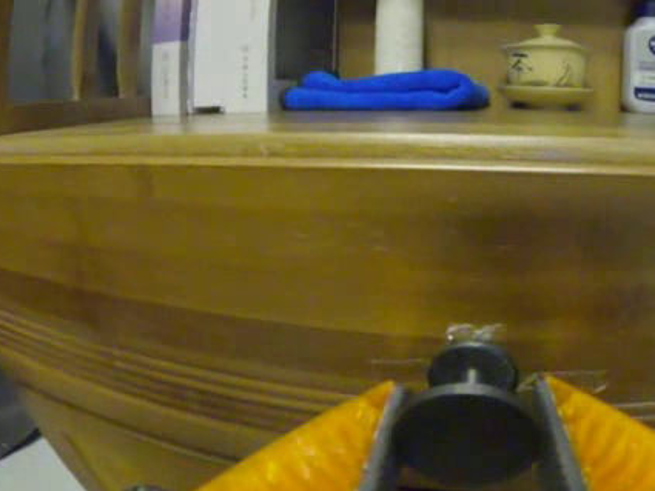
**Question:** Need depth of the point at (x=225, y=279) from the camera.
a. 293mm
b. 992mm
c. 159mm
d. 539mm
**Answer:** c. 159mm

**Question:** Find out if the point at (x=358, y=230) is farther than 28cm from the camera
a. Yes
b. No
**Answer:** b. No

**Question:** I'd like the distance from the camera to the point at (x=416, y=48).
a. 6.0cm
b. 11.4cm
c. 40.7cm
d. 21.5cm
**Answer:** c. 40.7cm

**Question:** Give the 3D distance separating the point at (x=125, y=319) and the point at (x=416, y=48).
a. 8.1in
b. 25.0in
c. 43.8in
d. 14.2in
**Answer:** d. 14.2in

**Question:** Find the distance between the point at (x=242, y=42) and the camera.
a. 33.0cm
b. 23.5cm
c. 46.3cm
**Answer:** a. 33.0cm

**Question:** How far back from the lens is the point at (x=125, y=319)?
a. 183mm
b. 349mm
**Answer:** a. 183mm

